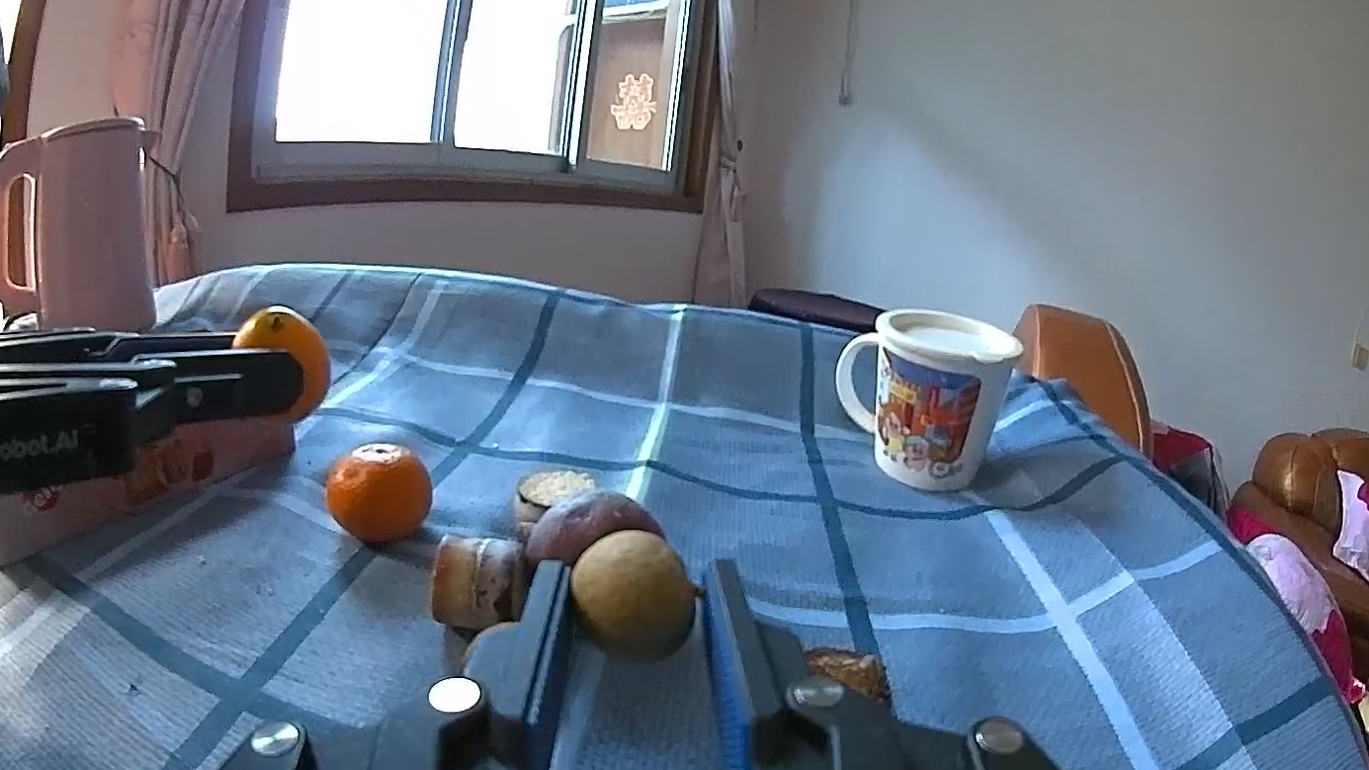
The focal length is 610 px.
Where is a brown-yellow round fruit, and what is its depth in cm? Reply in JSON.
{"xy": [631, 585], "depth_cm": 10.7}
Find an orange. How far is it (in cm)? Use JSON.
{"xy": [379, 487], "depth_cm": 23.3}
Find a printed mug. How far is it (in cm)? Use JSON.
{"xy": [944, 371], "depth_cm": 31.6}
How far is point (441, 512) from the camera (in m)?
0.273
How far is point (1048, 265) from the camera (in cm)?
189.7
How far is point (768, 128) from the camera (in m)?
2.488
